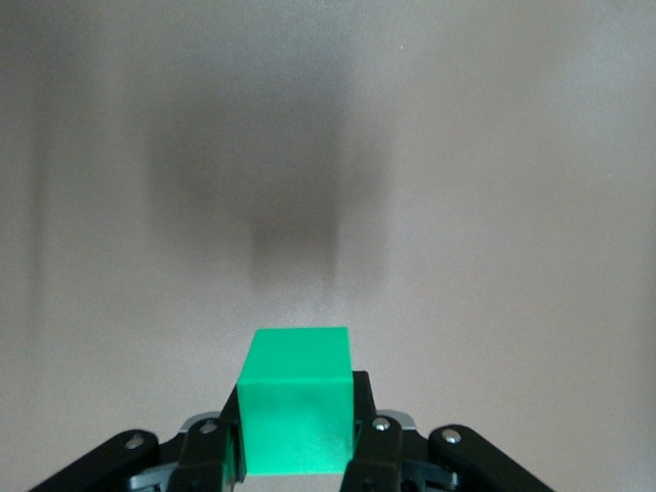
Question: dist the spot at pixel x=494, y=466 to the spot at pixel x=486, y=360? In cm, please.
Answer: 18.3 centimetres

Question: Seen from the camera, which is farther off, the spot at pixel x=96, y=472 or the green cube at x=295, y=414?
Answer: the green cube at x=295, y=414

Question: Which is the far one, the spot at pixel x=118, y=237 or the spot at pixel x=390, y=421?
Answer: the spot at pixel x=118, y=237

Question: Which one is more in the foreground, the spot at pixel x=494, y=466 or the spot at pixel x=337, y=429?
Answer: the spot at pixel x=494, y=466

